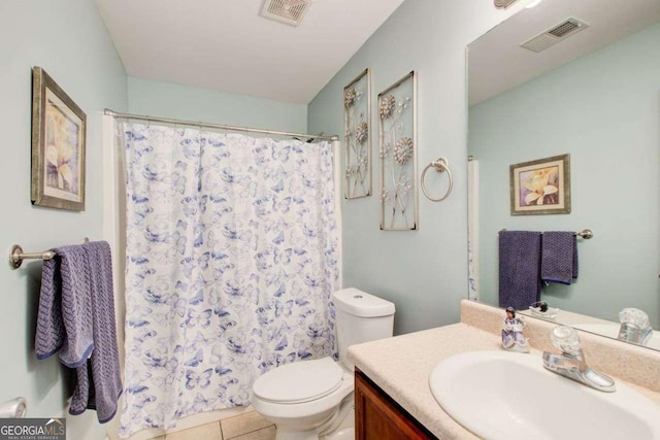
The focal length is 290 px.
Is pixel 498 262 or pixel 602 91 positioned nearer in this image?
pixel 602 91

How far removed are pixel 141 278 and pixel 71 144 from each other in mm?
866

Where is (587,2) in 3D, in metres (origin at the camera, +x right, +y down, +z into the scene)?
(0.74, -0.63, 0.84)

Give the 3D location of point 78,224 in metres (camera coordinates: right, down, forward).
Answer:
(-1.08, 0.02, 1.25)

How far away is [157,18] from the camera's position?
5.27ft

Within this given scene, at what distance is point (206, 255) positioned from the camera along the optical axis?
1.85 m

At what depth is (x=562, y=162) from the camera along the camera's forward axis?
0.88 meters

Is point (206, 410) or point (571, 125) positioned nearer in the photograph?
point (571, 125)

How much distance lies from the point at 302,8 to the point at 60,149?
1291 mm

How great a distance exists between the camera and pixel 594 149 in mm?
808

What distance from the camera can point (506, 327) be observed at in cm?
92

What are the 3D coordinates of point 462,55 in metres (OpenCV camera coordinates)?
(0.54, -0.67, 1.18)

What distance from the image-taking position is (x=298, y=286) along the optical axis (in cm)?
212

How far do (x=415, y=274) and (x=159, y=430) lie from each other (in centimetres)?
178

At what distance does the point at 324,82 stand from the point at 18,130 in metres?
1.98

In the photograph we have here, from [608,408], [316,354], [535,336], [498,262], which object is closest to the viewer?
[608,408]

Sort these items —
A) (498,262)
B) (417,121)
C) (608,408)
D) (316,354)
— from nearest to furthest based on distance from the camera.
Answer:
(608,408)
(498,262)
(417,121)
(316,354)

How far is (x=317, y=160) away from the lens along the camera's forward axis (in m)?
2.19

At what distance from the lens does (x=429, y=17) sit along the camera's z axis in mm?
1336

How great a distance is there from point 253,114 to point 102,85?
119 centimetres

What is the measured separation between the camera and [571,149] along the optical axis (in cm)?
86

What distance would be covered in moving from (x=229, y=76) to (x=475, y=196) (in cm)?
203

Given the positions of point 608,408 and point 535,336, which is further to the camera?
point 535,336
